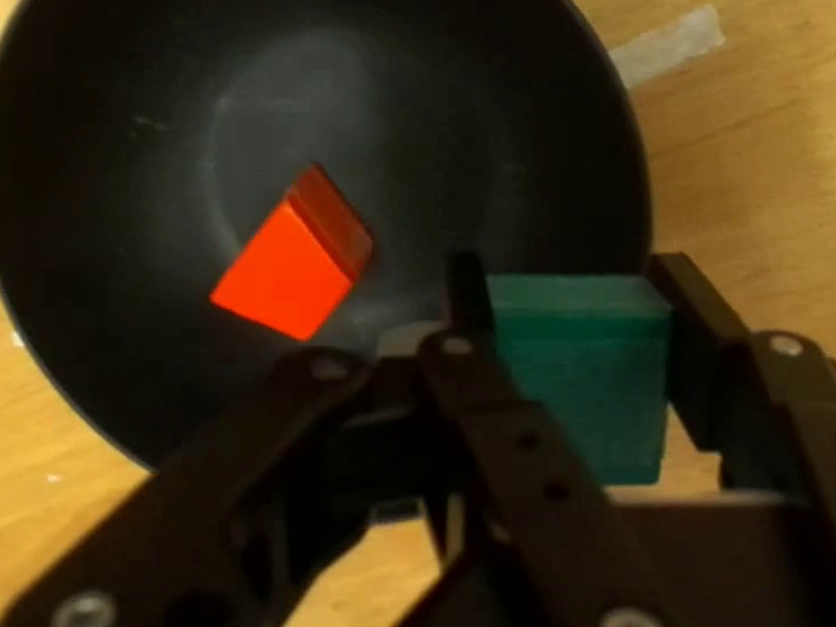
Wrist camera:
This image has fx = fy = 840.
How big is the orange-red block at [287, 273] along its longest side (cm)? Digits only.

4.7

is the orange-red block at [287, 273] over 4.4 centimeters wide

Nope.

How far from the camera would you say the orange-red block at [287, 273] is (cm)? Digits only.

25.2

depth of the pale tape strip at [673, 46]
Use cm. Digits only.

24.7

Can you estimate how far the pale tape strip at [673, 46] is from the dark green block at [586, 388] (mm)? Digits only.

135

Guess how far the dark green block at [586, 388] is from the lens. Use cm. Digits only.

15.1

